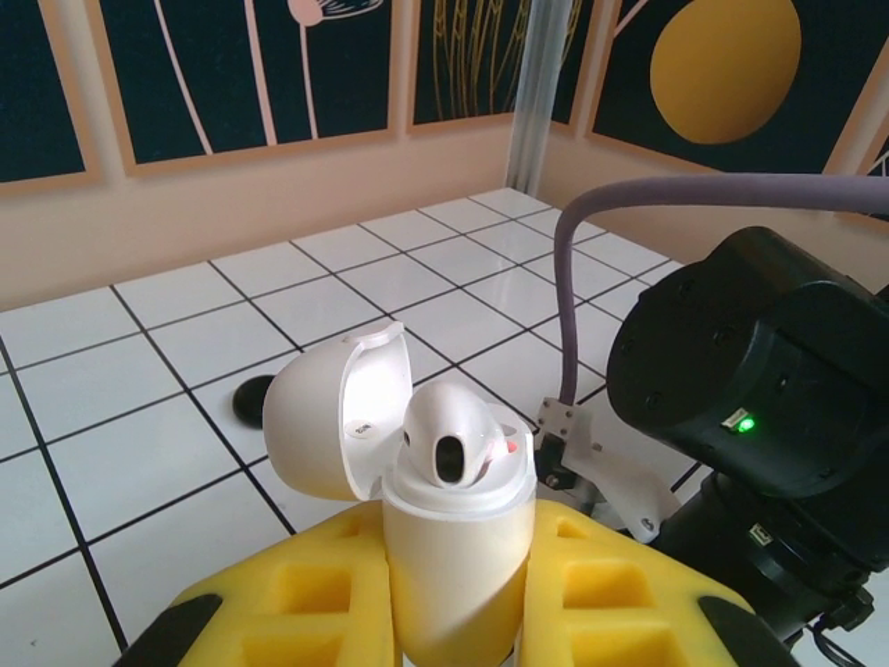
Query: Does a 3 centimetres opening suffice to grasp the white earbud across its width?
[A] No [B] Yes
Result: B
